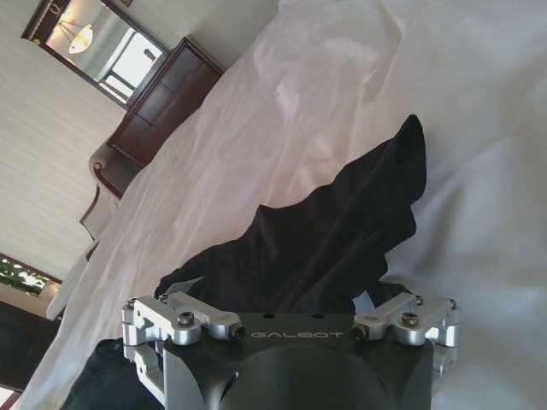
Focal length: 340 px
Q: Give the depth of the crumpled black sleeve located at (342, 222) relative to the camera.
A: Roughly 24.2 centimeters.
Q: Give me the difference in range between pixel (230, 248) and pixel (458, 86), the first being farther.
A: Roughly 15.7 centimeters.
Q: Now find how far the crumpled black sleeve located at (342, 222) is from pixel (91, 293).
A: Roughly 85.8 centimeters.
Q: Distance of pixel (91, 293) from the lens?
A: Roughly 88.4 centimeters.
